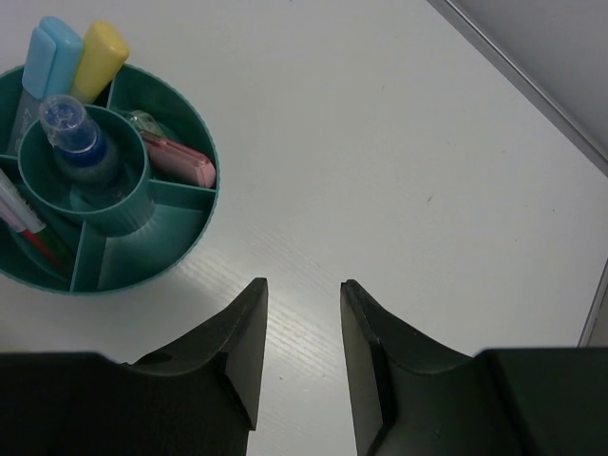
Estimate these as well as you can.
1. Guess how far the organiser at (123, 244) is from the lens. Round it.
The organiser at (123, 244) sits about 28 centimetres away.
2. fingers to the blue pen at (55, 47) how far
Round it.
Something like 19 centimetres.
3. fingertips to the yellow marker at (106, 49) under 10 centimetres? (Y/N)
N
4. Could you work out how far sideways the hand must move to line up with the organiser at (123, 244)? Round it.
Something like 14 centimetres left.
